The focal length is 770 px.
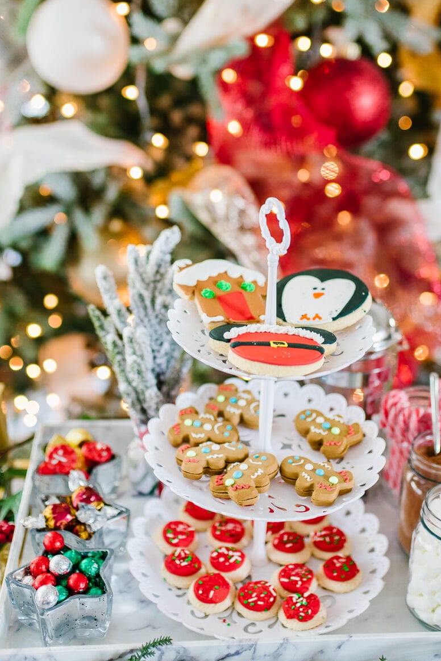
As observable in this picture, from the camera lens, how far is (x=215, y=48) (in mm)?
1635

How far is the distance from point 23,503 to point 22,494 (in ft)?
0.15

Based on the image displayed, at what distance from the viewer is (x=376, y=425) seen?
104 centimetres

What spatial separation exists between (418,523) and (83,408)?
4.24ft

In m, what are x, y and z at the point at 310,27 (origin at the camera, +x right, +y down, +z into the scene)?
(0.23, -0.76, 1.91)

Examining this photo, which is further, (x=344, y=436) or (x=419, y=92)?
(x=419, y=92)

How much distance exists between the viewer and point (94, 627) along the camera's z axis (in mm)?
919

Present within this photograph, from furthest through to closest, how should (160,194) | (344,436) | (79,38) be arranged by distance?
(160,194) → (79,38) → (344,436)

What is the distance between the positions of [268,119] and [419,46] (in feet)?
1.26

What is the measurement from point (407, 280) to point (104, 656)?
1.15 m

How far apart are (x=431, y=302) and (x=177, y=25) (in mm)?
847

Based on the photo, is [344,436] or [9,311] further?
[9,311]

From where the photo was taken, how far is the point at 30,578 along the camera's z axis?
2.99 feet

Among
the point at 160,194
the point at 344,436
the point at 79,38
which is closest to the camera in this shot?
the point at 344,436

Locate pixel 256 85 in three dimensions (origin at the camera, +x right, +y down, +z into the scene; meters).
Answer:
(0.08, -0.55, 1.72)

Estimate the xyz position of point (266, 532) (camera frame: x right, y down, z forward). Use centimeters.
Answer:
(7, 29, 109)

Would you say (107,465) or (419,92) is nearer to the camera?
(107,465)

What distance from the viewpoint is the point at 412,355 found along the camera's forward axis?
6.01ft

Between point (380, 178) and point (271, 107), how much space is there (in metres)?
0.30

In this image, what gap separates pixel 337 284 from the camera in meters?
0.98

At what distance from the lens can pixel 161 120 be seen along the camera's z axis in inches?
77.3

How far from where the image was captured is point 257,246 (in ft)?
5.60

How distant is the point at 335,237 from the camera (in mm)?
1753
